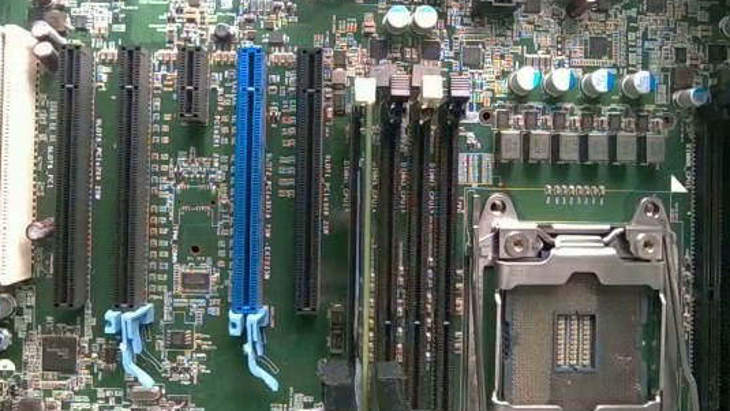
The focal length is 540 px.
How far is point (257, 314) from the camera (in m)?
0.182
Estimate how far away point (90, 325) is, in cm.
19.0
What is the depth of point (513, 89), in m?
0.192
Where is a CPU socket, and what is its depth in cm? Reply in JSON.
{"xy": [579, 318], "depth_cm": 19.1}
